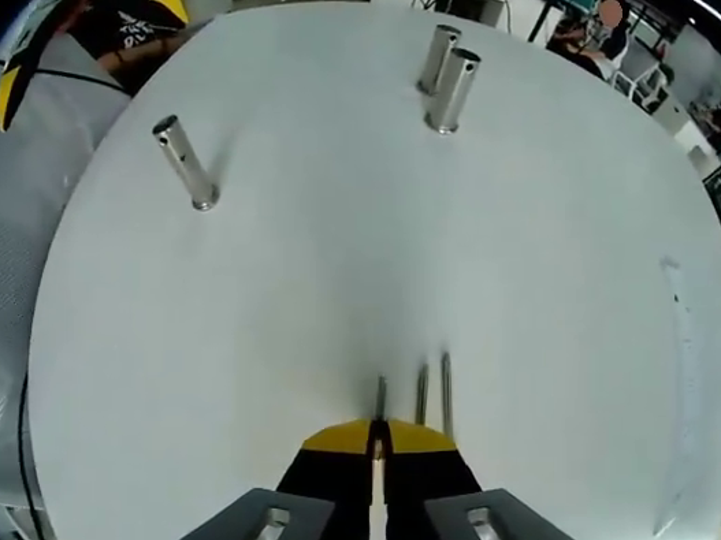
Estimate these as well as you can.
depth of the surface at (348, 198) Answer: Around 16.0 cm.
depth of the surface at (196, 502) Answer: Around 9.2 cm.
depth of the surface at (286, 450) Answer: Around 10.9 cm.
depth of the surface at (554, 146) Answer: Around 20.4 cm.
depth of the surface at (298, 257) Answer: Around 14.5 cm.
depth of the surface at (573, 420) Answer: Around 11.8 cm.
